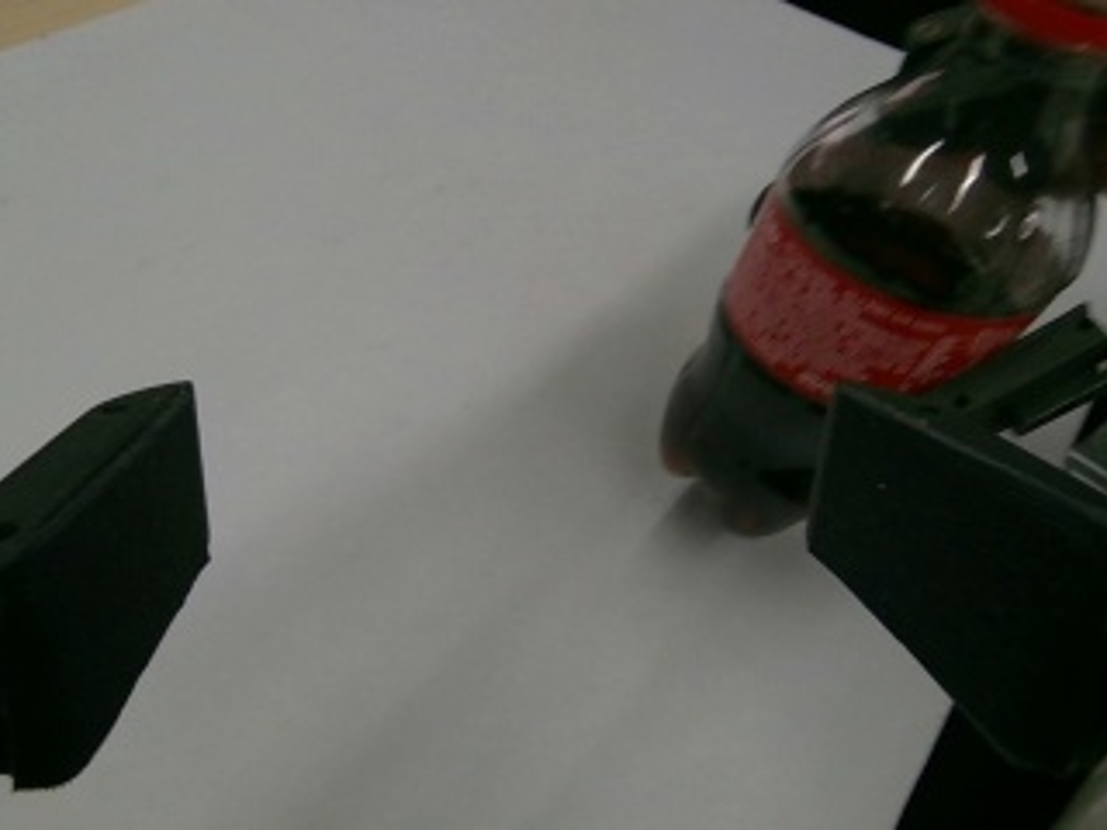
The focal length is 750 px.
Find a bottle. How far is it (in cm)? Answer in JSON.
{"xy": [921, 233], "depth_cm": 14.7}
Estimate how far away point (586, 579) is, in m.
0.237
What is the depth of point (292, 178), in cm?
34.0
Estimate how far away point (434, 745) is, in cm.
20.3
